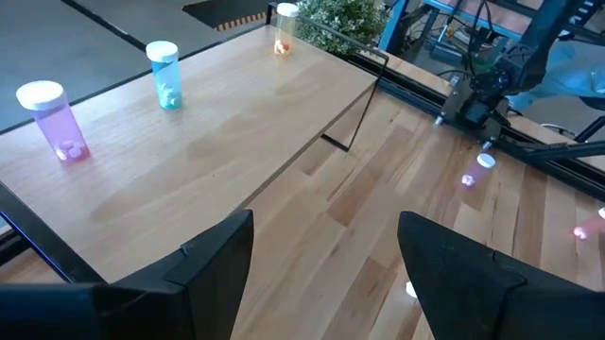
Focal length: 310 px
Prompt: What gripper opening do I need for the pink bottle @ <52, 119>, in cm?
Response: Best guess: 2.6 cm.

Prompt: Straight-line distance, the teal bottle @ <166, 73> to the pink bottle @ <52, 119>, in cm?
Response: It's about 10.1 cm.

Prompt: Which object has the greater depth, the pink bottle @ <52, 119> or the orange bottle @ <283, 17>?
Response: The farther one is the orange bottle.

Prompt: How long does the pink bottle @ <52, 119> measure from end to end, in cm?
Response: About 6.5 cm.

